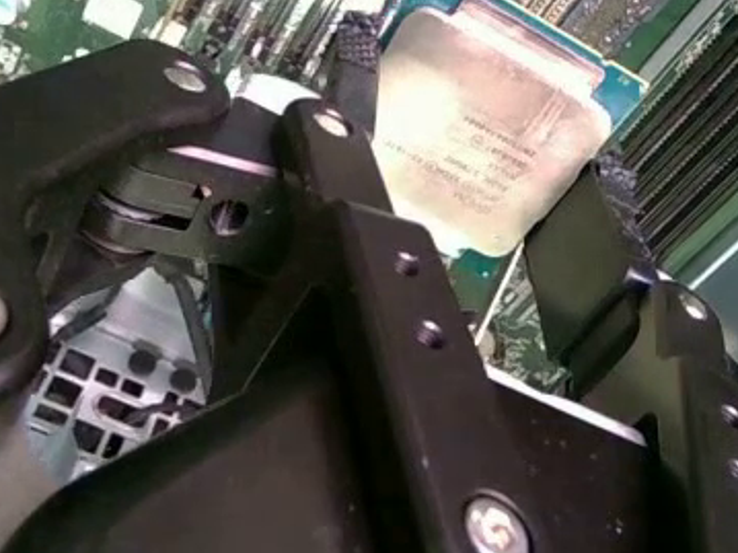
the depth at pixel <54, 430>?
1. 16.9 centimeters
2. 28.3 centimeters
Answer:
2
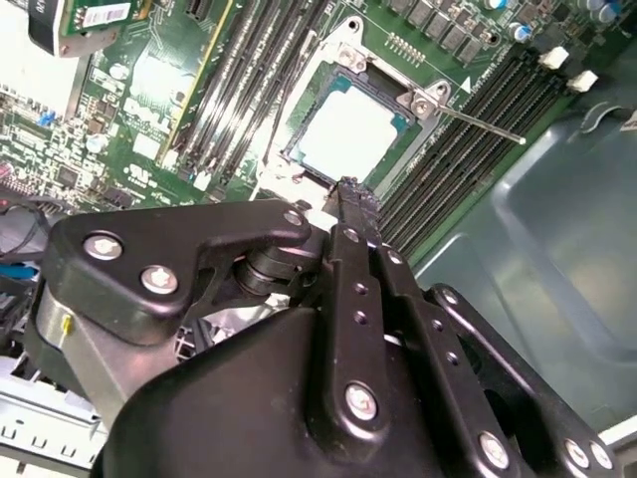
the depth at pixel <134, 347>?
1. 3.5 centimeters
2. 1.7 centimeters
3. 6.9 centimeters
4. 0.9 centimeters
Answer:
3
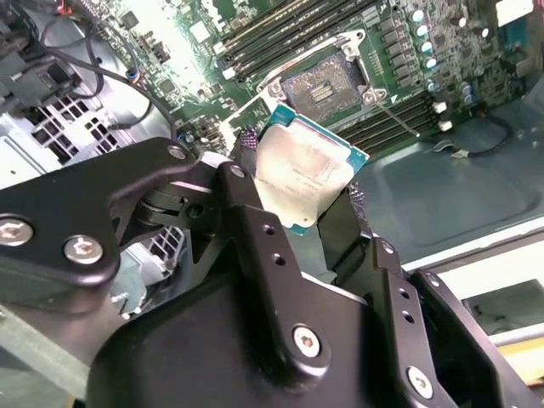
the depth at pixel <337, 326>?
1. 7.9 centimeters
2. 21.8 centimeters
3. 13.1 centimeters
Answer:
1
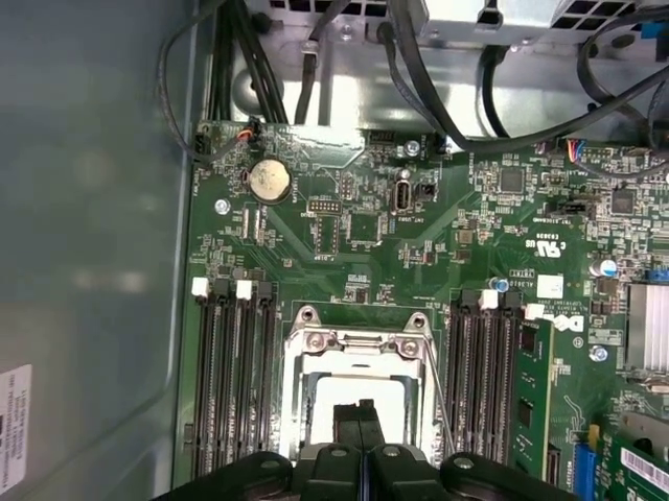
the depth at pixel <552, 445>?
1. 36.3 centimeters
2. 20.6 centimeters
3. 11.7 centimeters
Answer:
2
